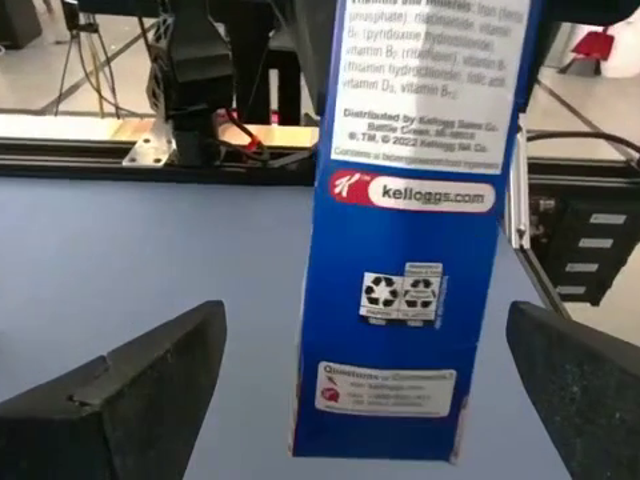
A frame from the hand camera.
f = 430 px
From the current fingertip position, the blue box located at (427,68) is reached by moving 1 centimetre to the right, 6 centimetres up and 0 centimetres back.
